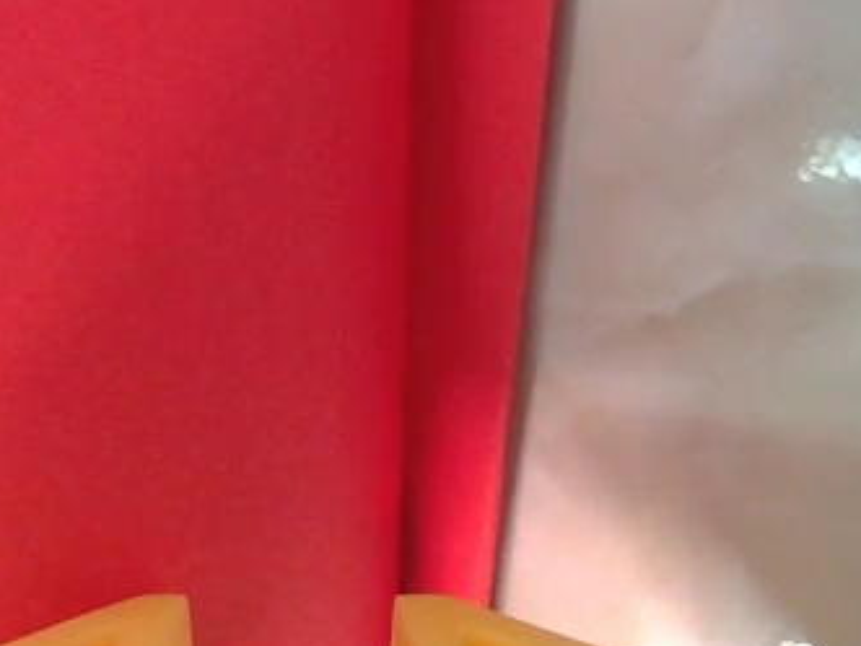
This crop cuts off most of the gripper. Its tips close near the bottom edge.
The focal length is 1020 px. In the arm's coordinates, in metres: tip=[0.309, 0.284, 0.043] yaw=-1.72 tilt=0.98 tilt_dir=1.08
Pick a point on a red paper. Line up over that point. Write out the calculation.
Red paper: pixel (136, 351)
Where the gripper would land: (532, 549)
Offset right in the image ~ -0.020 m
Offset up in the image ~ 0.024 m
Image right, in the arm's axes = (cos(yaw), sin(yaw)) = (cos(-1.72), sin(-1.72)) = (-0.149, -0.989)
Image up, in the arm's axes = (-sin(yaw), cos(yaw)) = (0.989, -0.149)
Move = offset right * image right + offset up * image up = -0.020 * (-0.149, -0.989) + 0.024 * (0.989, -0.149) = (0.027, 0.016) m
Goal = tip + move = (0.309, 0.284) + (0.027, 0.016) = (0.336, 0.300) m
Distance to move = sqrt(0.027**2 + 0.016**2) = 0.031 m
Lined up already (within 0.02 m)? 0.031 >= 0.02, so no
